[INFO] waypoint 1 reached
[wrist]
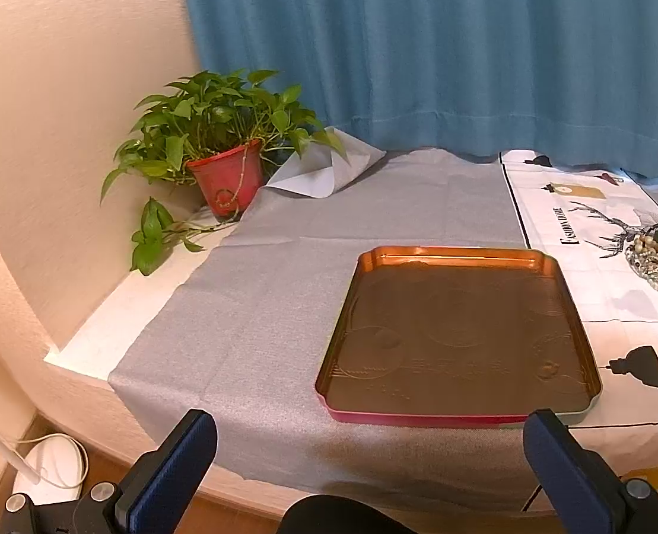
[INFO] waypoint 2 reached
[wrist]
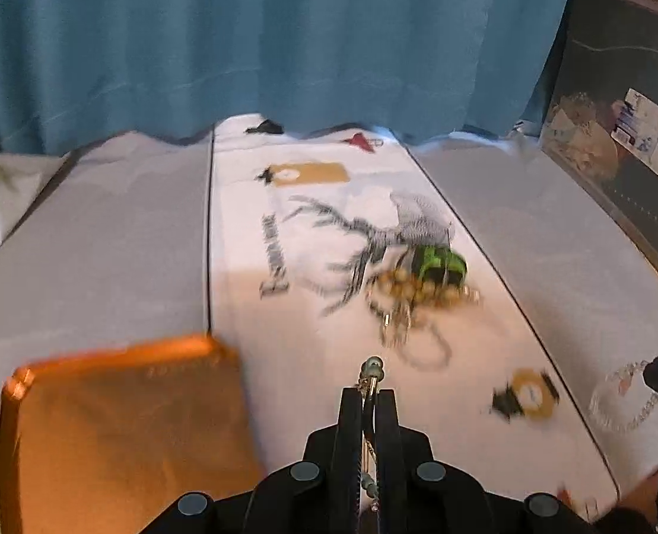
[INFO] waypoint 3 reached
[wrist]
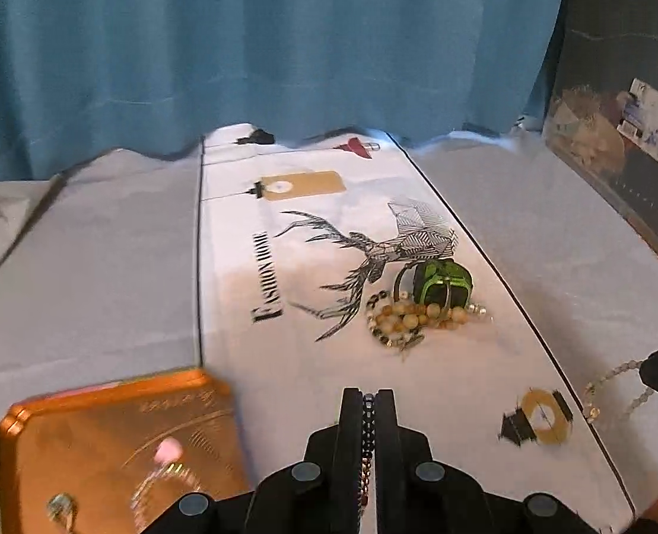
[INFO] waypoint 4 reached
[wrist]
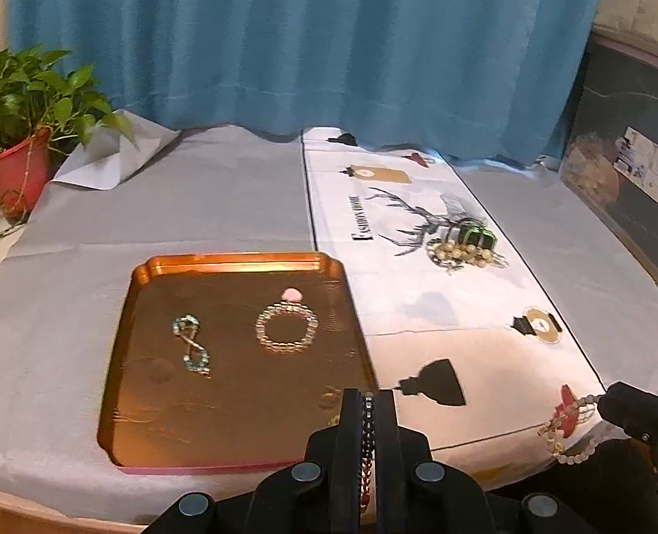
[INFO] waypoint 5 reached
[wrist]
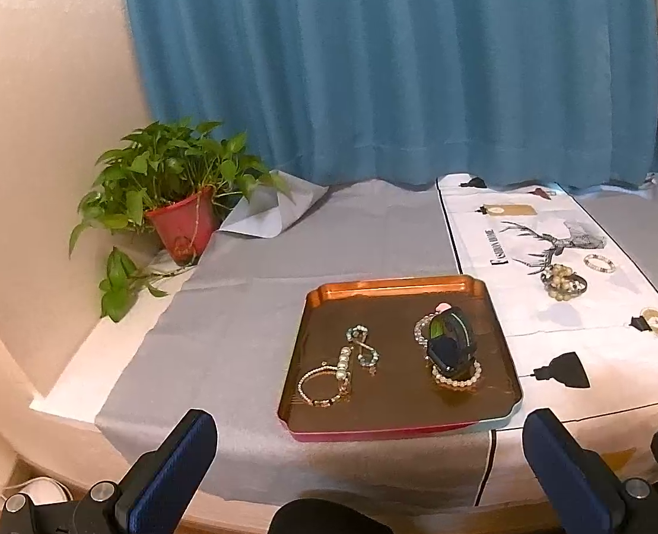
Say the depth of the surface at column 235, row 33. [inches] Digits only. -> 27.4
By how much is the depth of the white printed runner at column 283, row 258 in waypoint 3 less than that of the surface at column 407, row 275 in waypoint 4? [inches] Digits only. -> 2.6
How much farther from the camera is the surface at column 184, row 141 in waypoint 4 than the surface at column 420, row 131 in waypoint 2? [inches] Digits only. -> 5.1
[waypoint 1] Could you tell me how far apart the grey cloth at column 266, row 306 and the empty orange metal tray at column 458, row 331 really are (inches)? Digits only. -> 9.2
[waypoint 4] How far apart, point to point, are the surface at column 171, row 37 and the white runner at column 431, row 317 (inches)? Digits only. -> 26.1
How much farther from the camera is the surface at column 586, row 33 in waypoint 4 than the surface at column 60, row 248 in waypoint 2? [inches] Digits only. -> 6.1
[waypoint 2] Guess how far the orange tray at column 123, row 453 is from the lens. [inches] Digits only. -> 8.9
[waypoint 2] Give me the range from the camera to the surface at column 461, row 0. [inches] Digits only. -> 16.2
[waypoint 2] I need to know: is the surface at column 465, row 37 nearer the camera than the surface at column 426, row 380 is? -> No.
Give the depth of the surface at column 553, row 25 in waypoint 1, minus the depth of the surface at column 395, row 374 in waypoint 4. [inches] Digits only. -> 6.6
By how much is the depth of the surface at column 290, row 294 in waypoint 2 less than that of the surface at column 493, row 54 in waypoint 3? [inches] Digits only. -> 6.0
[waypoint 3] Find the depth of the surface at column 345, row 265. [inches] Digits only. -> 15.0
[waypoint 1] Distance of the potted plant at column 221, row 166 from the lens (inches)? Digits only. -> 24.8
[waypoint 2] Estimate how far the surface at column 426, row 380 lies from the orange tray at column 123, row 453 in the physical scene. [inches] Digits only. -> 10.3
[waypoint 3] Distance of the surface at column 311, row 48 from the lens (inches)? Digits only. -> 17.3
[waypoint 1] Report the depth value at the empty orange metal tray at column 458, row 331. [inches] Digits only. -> 13.6
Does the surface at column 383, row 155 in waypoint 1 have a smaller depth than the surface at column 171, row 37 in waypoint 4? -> No.
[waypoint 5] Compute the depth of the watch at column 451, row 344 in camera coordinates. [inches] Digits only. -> 13.8
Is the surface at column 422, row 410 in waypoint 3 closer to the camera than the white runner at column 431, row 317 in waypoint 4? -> Yes.
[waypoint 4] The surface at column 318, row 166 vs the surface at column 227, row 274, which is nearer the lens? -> surface at column 227, row 274
